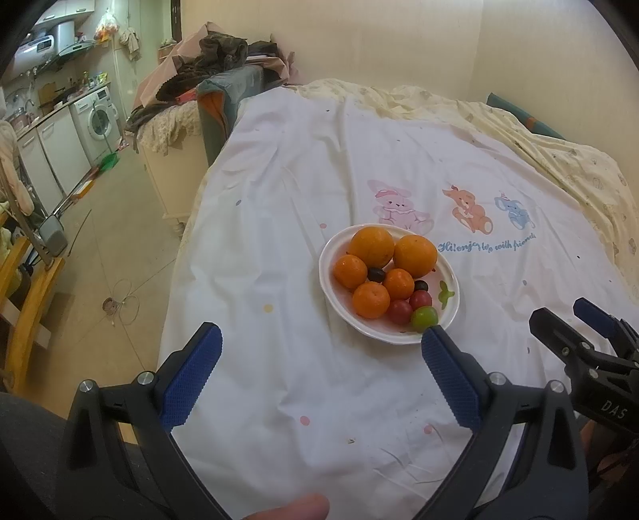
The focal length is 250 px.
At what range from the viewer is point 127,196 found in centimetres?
123.6

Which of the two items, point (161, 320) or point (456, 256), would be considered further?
point (161, 320)

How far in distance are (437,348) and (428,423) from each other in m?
0.178

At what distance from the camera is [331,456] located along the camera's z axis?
6.56 inches

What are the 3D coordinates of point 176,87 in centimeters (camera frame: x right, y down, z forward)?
(-46.4, -54.4, 54.8)

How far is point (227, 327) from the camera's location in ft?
0.784

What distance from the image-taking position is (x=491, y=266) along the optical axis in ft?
1.139

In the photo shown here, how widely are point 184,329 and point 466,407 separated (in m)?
0.278

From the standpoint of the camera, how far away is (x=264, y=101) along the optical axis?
552 millimetres

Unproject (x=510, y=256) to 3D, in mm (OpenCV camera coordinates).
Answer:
(362, -2, 369)

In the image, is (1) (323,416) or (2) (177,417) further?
(1) (323,416)

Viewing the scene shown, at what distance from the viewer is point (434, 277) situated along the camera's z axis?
1.104 ft

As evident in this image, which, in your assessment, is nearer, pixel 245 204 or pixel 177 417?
pixel 177 417

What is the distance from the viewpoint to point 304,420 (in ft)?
0.628

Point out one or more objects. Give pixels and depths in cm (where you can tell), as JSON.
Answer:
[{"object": "green grape", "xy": [424, 319], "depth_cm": 25.7}, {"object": "washing machine", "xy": [100, 118]}, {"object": "floor", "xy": [120, 248], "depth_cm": 95.5}, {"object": "white plate", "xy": [449, 316], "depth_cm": 27.3}]

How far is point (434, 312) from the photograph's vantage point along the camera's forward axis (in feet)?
0.855

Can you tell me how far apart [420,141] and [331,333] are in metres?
0.637

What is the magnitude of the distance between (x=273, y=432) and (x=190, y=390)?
5.97 inches
